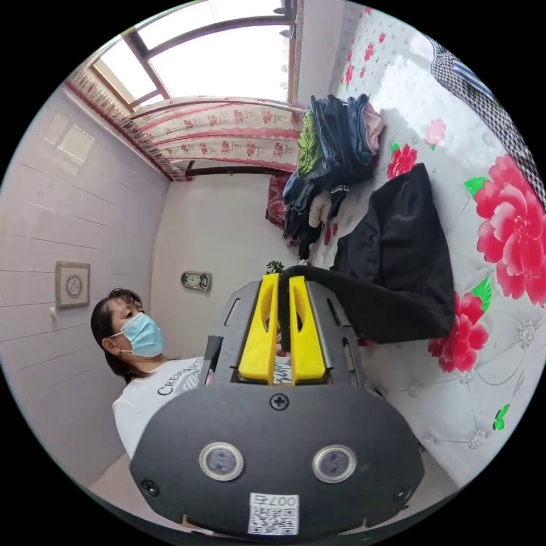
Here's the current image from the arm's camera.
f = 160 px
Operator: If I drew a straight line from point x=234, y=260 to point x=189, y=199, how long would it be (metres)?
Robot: 1.39
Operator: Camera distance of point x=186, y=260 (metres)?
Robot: 2.44
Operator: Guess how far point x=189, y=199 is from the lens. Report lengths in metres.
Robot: 2.43
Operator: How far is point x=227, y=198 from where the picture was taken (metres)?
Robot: 2.45
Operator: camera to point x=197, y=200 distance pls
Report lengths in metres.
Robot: 2.43
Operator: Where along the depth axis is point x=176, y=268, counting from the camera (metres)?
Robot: 2.44
